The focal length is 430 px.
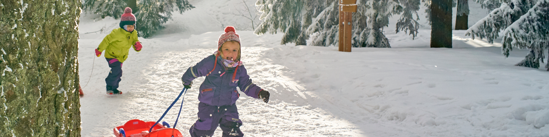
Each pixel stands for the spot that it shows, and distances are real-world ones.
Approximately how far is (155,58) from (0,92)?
29.6ft

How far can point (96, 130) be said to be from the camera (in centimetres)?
447

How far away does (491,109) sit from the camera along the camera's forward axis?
17.0ft

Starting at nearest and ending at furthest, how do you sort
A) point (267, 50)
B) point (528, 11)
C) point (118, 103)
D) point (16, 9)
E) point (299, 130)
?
point (16, 9) → point (299, 130) → point (118, 103) → point (528, 11) → point (267, 50)

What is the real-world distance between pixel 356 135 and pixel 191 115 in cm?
206

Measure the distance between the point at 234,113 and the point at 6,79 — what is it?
6.92 ft

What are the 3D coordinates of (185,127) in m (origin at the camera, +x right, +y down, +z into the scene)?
(-0.99, 0.66, 4.74)

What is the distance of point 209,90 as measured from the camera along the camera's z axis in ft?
12.0

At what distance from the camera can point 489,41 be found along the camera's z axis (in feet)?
30.3

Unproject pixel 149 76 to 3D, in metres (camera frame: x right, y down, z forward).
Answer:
(-2.43, 0.16, 8.23)

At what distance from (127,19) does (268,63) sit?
337 cm

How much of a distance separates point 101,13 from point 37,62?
2207 centimetres

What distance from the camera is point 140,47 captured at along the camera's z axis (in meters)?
6.34

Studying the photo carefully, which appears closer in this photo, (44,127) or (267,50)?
(44,127)

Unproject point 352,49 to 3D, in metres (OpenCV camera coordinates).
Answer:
(1.97, -0.48, 11.04)

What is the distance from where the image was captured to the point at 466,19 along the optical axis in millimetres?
20041

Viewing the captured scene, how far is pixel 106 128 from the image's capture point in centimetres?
457

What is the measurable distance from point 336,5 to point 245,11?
15.3m

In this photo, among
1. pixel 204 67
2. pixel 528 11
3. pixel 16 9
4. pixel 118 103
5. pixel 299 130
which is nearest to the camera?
pixel 16 9

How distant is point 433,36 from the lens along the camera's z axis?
12268 millimetres

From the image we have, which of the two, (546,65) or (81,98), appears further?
(546,65)

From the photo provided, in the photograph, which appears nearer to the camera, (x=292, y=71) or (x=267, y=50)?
(x=292, y=71)

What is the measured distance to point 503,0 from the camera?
27.6 ft
